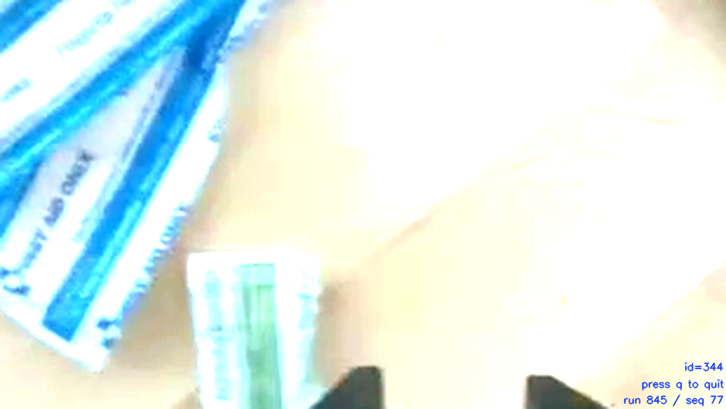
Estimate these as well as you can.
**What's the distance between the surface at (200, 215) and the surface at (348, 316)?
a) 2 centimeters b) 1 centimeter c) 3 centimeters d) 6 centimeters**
c

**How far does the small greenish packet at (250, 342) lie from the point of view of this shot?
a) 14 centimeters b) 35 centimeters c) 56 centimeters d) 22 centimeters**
a

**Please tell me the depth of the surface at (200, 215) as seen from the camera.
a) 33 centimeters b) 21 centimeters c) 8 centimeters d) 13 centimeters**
d

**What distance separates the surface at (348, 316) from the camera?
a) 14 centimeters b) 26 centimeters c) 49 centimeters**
a

